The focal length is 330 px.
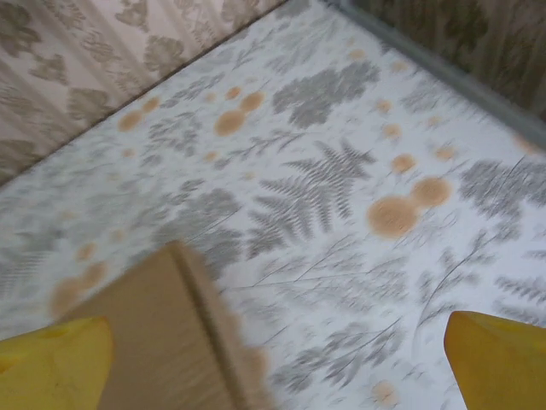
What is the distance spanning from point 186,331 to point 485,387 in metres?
0.214

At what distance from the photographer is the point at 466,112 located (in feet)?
1.056

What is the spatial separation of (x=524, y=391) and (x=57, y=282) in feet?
1.477

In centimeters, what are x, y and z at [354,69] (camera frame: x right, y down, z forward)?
(9.5, -16.3, 40.1)

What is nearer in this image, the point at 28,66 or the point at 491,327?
the point at 491,327

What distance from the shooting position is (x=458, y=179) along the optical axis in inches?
11.48

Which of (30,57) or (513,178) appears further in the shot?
(30,57)

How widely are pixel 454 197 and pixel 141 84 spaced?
0.482 metres

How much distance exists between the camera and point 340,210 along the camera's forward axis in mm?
315

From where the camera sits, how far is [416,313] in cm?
25.2

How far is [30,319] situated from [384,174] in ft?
1.376

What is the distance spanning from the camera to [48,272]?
1.321ft

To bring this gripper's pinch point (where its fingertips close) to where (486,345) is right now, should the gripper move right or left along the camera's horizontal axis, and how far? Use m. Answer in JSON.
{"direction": "right", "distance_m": 0.048}

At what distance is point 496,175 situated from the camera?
11.11 inches

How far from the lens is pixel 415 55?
381 millimetres

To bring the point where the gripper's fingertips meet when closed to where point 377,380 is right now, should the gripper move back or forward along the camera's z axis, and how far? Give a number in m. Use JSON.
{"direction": "forward", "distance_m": 0.146}

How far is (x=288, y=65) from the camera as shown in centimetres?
44.4

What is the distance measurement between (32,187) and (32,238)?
0.338 ft

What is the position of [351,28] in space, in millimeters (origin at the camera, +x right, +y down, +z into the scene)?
(101, -234, 440)

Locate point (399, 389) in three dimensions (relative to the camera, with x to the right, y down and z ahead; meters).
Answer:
(0.087, 0.130, 0.232)

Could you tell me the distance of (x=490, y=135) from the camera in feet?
0.992

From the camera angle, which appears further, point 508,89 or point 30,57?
point 30,57

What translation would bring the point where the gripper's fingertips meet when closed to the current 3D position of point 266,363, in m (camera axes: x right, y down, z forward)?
(-0.008, 0.093, 0.176)

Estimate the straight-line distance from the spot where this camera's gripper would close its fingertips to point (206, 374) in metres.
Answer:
0.167

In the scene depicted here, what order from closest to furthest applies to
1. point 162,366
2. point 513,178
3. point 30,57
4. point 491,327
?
point 491,327
point 162,366
point 513,178
point 30,57

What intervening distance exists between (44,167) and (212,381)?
1.540ft

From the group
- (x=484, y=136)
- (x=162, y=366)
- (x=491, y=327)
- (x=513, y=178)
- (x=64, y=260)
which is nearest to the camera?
(x=491, y=327)
